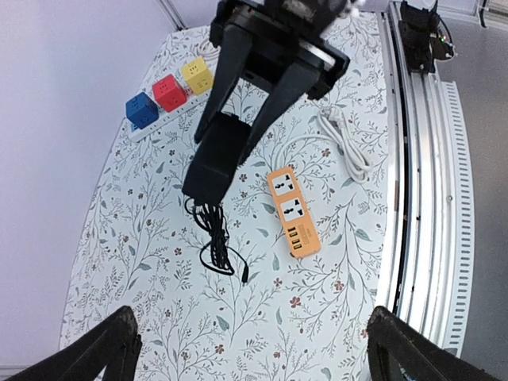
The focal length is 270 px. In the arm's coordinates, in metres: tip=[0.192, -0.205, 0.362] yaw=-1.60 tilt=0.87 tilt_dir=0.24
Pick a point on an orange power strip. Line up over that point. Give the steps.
Orange power strip: pixel (300, 232)
Going straight down, the gripper lands at: (317, 300)
Offset right in the picture ≈ -0.021 m
Offset up in the picture ≈ 0.113 m
Picture right, in the arm's axes = (cos(yaw), sin(yaw)) = (cos(-1.60), sin(-1.60)) = (-0.029, -1.000)
Picture up, in the arm's axes = (-sin(yaw), cos(yaw)) = (1.000, -0.029)
Move = offset right × picture right + offset up × picture up = -0.021 × (-0.029, -1.000) + 0.113 × (1.000, -0.029) = (0.114, 0.018) m
New position = tip + move = (0.192, -0.205) + (0.114, 0.018) = (0.306, -0.187) m
Length of the move = √(0.114² + 0.018²) = 0.115 m
Already lined up (within 0.02 m)? 0.115 ≥ 0.02, so no
